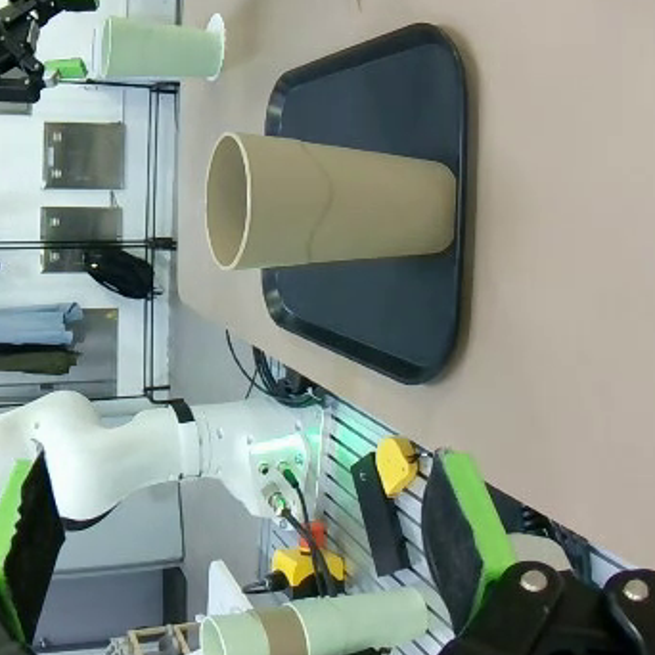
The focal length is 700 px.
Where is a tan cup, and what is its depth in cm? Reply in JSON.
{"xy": [290, 202], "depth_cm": 39.7}
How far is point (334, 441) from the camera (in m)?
0.93
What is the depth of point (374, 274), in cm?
56.4
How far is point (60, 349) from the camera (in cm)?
383.9
